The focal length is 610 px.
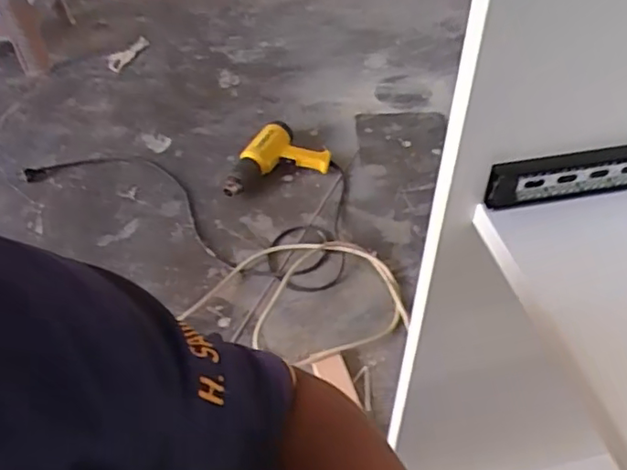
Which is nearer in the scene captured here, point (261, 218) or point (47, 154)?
point (261, 218)

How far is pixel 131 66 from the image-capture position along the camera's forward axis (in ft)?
5.826

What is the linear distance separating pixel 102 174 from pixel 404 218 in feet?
2.450

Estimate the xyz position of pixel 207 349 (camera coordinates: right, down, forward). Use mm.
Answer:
(-52, 56, 294)

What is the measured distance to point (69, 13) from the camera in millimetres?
2176

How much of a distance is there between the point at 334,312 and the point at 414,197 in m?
0.361

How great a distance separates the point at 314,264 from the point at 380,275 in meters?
0.133

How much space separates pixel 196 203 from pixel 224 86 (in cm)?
50.7

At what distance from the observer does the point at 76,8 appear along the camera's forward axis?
2168 mm

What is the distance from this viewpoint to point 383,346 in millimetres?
1070

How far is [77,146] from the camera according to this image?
61.43 inches

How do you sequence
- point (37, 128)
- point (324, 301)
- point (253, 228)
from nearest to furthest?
point (324, 301) < point (253, 228) < point (37, 128)

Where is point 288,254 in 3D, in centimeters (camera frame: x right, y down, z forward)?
(-5.1, 4.0, 122.9)

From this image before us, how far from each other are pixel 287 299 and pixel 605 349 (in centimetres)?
77.8

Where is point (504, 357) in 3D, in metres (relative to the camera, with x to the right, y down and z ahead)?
(0.178, 0.115, 0.566)

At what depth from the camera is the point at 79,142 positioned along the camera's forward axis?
158.6cm

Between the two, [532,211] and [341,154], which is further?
[341,154]

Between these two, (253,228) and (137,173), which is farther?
(137,173)

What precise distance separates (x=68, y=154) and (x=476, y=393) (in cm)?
123.9

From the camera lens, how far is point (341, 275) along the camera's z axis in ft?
3.947

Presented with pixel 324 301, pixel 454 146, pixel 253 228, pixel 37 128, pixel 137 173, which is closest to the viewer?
pixel 454 146

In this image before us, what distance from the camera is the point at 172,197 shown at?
139.1 cm

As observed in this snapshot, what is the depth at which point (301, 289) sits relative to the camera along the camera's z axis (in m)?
1.190
